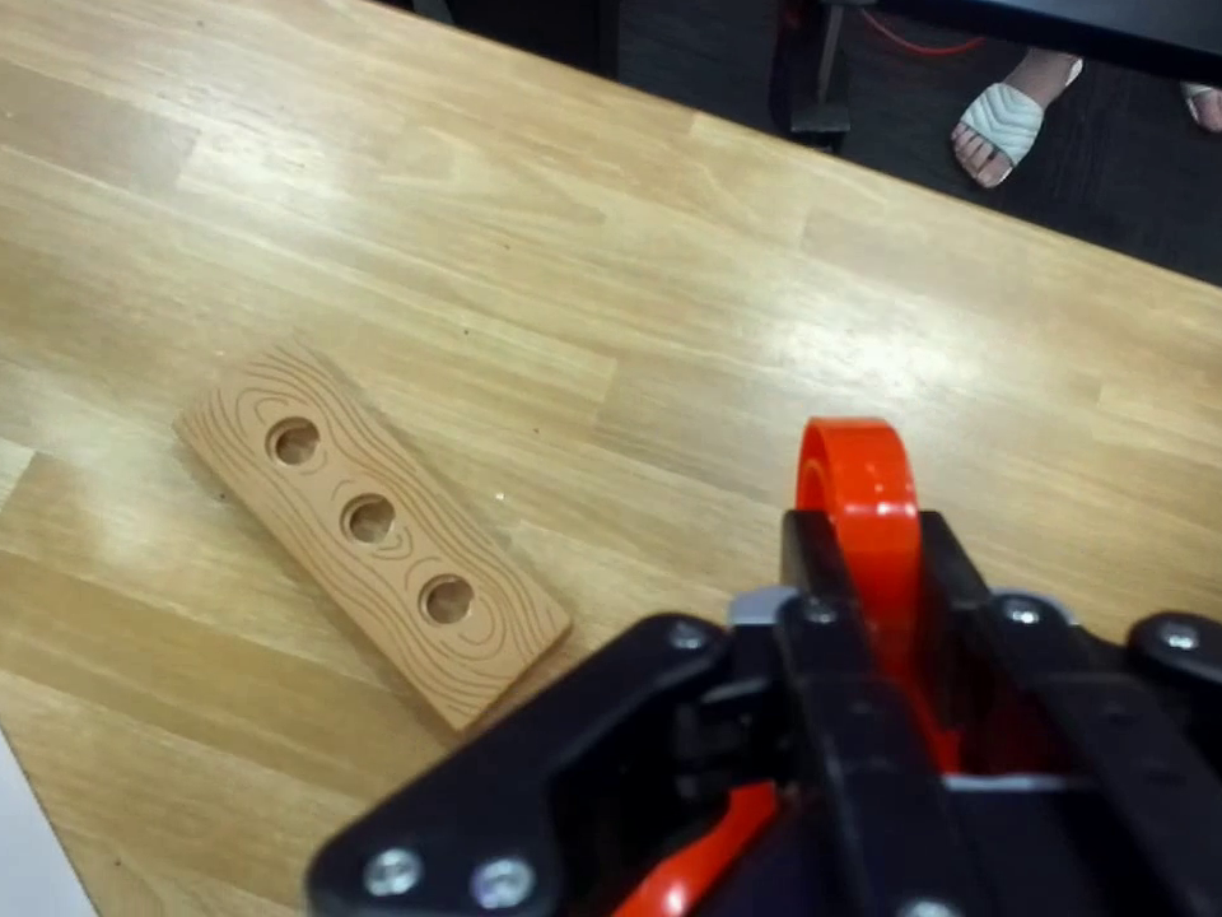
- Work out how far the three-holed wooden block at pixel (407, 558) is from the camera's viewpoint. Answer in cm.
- Around 23.4 cm
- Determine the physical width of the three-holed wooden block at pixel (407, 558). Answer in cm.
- Around 3.8 cm
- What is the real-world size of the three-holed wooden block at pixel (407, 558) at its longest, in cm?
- Around 11.0 cm
